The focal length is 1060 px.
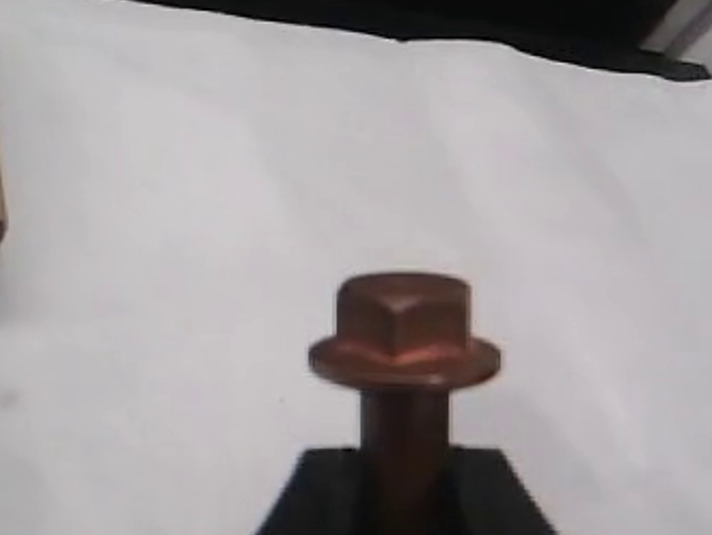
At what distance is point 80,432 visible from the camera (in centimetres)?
37.5

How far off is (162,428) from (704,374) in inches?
13.22

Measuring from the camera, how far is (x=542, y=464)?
485 millimetres

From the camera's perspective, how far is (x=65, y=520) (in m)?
0.353

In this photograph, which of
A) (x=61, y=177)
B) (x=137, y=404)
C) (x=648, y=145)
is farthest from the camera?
(x=648, y=145)

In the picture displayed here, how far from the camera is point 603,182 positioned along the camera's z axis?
2.198 ft

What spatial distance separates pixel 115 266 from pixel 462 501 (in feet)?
1.128

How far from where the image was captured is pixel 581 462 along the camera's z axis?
50.0cm

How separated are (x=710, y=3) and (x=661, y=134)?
0.202m

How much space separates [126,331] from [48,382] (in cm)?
4.0

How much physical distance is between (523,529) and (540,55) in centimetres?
70.1

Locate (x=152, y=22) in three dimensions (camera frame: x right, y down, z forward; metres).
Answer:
(-0.101, -0.122, 0.531)

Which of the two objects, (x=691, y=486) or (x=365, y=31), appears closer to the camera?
(x=691, y=486)

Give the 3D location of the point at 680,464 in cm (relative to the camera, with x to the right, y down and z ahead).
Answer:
(16.4, 10.0, 53.6)

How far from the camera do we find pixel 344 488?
0.340ft

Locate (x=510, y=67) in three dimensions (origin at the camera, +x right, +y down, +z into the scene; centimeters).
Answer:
(10.2, -13.2, 69.8)

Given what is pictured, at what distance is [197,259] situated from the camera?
452mm

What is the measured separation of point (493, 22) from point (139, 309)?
0.430m

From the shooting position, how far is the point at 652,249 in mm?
652

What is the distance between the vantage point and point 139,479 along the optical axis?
1.231 feet

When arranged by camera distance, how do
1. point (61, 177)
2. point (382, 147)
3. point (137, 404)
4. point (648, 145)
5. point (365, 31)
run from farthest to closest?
1. point (648, 145)
2. point (365, 31)
3. point (382, 147)
4. point (61, 177)
5. point (137, 404)

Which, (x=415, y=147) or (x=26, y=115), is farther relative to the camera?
(x=415, y=147)

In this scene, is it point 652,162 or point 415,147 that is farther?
point 652,162
